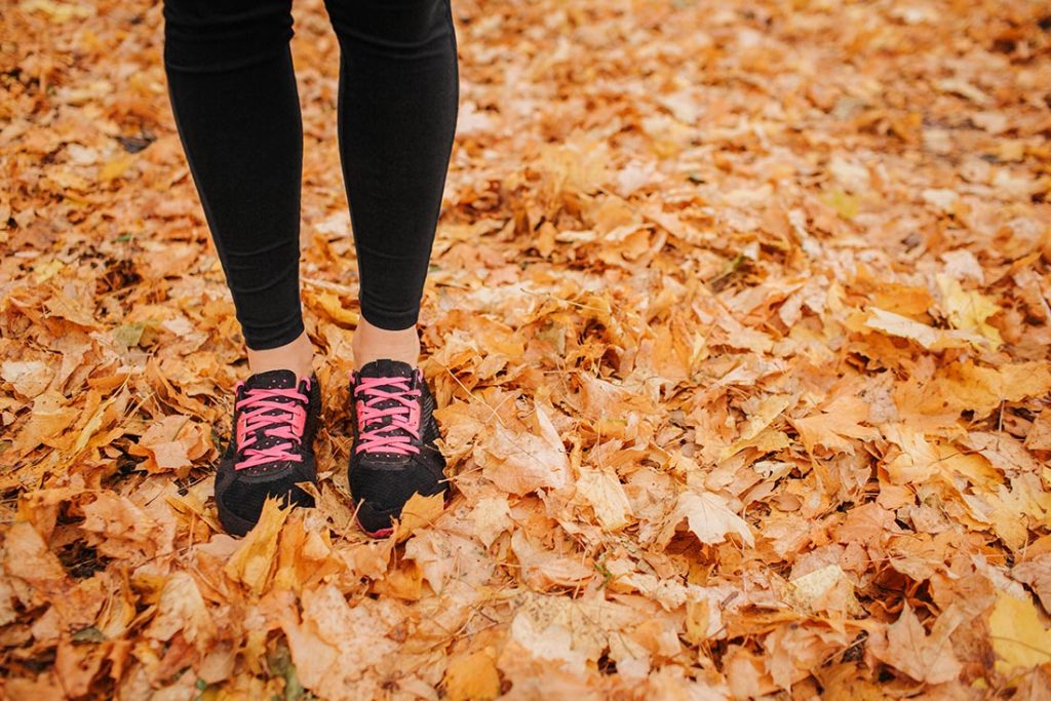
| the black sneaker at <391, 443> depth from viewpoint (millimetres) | 718 |
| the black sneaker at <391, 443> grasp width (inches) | 3.1 |
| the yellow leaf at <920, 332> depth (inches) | 35.4 |
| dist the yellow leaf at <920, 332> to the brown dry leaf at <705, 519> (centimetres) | 40.8 |
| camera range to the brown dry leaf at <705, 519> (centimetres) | 69.2 |
